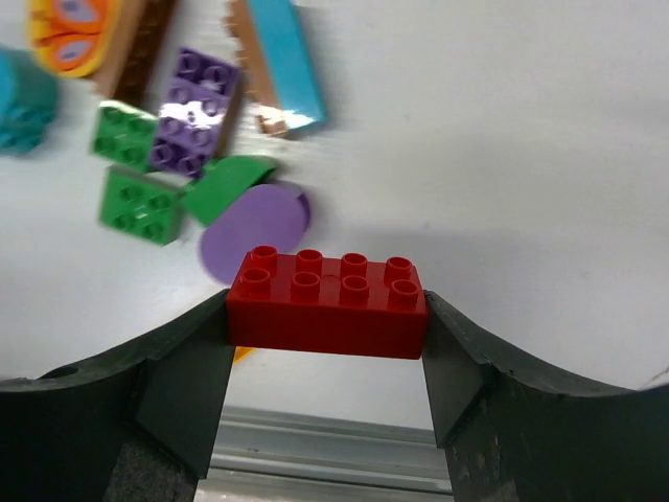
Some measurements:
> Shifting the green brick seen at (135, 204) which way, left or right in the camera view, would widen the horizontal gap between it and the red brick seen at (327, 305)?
left
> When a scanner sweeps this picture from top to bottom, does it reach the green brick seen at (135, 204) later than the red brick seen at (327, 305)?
no
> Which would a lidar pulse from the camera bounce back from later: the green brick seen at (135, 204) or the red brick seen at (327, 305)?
the green brick
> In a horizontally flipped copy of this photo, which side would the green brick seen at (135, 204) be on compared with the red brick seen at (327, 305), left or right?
right
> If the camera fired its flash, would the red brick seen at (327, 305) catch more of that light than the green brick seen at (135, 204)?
yes
